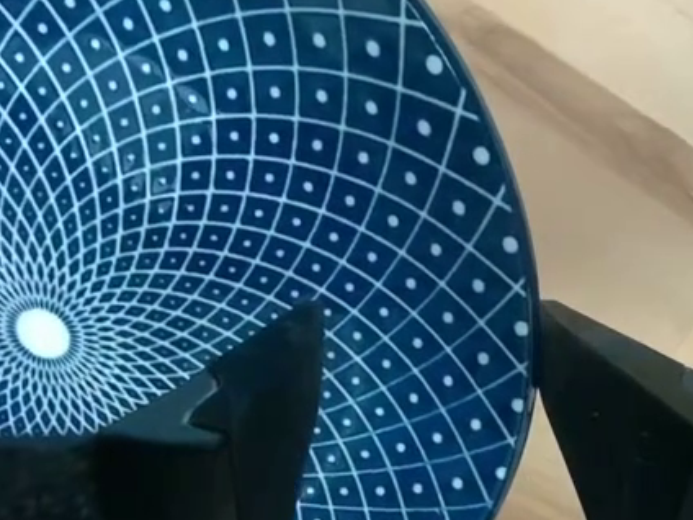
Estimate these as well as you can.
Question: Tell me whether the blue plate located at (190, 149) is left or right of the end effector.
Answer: Left.

